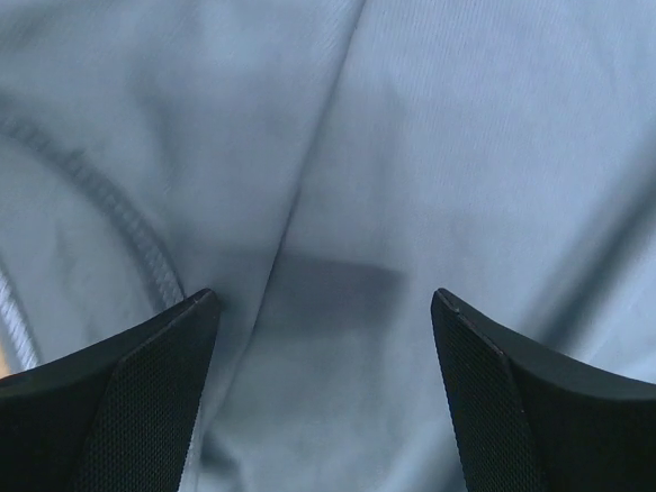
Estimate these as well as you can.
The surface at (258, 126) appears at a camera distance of 14.2 cm.
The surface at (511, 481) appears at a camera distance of 8.3 cm.
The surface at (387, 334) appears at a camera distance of 17.0 cm.
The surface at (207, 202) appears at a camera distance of 14.7 cm.
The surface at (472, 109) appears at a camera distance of 15.1 cm.
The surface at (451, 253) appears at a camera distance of 16.4 cm.
